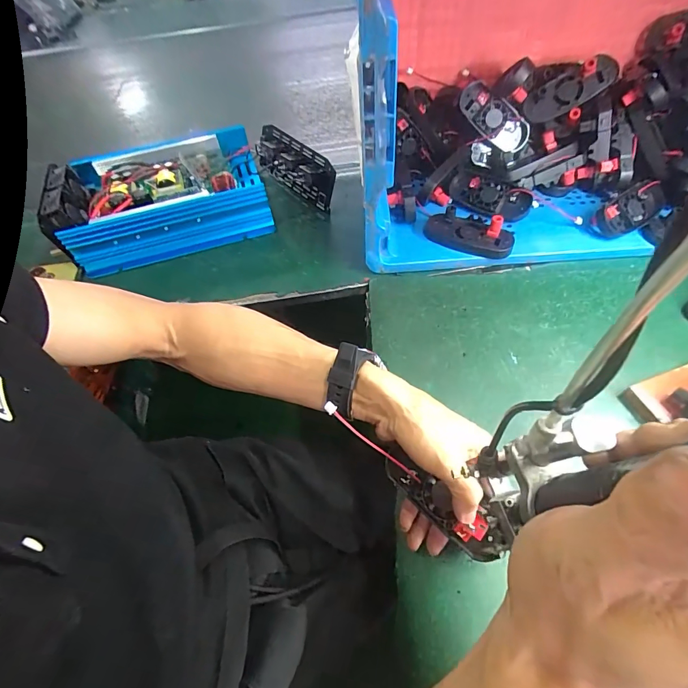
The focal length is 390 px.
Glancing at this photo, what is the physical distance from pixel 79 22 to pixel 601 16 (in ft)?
5.013

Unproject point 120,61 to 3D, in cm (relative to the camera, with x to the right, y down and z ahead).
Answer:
(-71.2, -89.9, 124.2)

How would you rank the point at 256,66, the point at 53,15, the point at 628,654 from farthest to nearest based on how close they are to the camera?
1. the point at 53,15
2. the point at 256,66
3. the point at 628,654

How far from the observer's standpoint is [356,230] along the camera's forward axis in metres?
0.617

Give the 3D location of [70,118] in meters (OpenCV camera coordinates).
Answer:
(-0.839, -0.691, 1.194)

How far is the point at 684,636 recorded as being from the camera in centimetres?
10.7

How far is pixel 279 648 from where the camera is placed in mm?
374

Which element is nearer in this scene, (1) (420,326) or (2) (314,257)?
(1) (420,326)

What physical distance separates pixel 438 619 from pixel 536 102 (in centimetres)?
67.2

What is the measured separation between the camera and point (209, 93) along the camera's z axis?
120.8 cm

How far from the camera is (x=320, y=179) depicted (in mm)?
610

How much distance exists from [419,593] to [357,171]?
61.7 centimetres

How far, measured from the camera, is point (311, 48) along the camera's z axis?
108.1 centimetres

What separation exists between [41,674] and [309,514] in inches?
10.73

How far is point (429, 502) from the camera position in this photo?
0.334 metres

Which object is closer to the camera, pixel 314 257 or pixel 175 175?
pixel 314 257

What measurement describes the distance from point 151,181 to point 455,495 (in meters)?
0.631

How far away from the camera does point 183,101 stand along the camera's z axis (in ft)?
4.081

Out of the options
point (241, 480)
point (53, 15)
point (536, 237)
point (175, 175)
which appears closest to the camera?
point (241, 480)

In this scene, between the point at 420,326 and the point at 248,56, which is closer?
the point at 420,326

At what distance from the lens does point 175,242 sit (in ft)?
1.895

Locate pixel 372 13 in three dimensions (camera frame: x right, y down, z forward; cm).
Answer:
(2.5, -29.0, 34.1)
